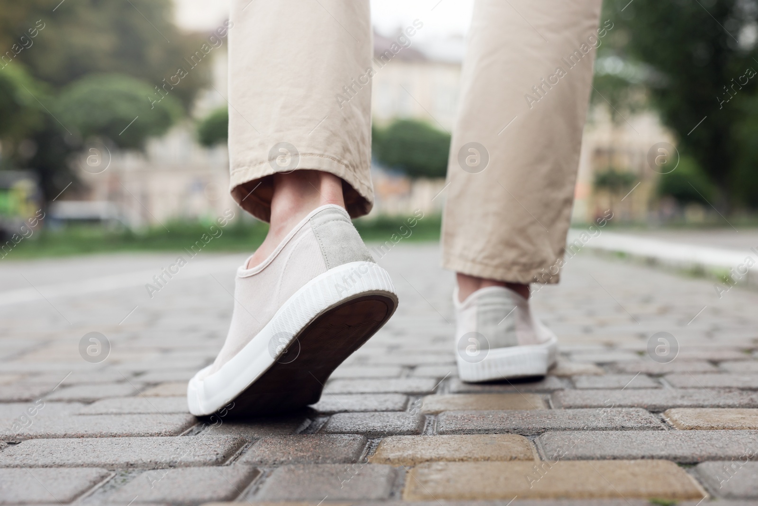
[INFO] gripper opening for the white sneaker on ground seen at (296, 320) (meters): 0.107
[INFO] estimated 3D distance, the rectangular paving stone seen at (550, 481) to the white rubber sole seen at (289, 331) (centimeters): 22.0
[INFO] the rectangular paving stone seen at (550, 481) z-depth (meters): 0.707
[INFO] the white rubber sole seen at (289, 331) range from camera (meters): 0.786
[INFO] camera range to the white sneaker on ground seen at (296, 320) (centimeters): 78.4
